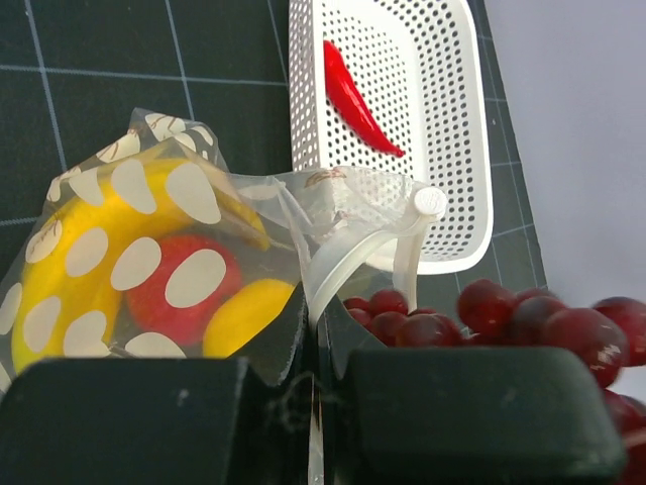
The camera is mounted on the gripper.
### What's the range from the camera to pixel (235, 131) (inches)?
14.5 inches

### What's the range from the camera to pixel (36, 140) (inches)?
10.9 inches

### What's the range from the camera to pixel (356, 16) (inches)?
18.7 inches

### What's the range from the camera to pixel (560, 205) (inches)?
27.1 inches

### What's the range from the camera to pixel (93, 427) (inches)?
1.2 inches

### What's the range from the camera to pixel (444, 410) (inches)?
1.2 inches

